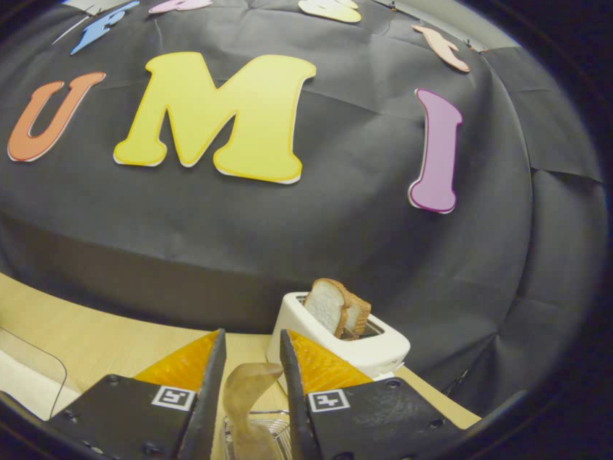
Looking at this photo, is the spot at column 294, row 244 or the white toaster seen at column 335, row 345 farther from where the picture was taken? The spot at column 294, row 244 is farther.
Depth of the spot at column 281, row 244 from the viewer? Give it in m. About 0.394 m from the camera.
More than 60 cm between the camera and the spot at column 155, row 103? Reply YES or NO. NO
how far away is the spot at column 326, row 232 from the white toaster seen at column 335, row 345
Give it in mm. Best guess: 221 mm.
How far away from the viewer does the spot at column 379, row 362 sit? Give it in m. Roughly 0.213 m.
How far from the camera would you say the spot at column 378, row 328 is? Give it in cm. About 29.6 cm.
